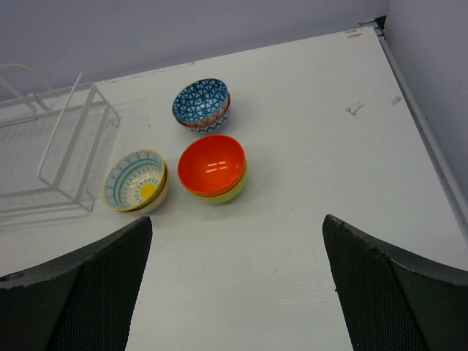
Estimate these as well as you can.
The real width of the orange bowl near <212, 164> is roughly 111 mm.
